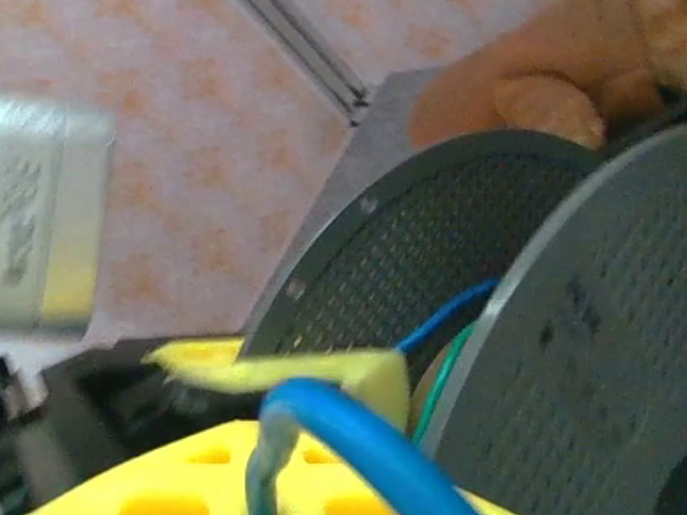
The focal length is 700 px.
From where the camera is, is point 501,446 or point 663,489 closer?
point 501,446

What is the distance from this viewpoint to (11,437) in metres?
0.143

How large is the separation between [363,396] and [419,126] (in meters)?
0.412

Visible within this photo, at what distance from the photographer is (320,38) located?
0.789 m

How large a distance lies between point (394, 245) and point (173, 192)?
0.565 m

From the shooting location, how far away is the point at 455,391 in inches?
4.86

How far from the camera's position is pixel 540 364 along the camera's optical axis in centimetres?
13.1

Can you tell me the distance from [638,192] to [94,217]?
104 millimetres

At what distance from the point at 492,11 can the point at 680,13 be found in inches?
8.54

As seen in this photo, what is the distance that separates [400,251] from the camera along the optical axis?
19.0 centimetres

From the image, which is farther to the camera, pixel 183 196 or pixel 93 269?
pixel 183 196

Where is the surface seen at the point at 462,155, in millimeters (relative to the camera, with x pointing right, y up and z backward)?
(33, 29, -197)

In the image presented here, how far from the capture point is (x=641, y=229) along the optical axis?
14.2cm

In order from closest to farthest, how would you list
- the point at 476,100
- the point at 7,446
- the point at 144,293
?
the point at 7,446 → the point at 476,100 → the point at 144,293

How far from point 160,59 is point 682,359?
0.635 metres

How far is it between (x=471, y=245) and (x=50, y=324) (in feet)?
0.398

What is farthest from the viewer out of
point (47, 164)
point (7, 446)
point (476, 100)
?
point (476, 100)

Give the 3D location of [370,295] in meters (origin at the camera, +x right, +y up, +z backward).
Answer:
(0.007, -0.010, -0.187)

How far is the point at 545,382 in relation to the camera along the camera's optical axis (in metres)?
0.132

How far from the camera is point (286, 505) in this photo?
71 mm

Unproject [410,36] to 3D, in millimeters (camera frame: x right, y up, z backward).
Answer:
(70, 232, -719)

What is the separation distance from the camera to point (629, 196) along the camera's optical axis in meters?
0.139

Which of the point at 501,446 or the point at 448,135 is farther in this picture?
the point at 448,135
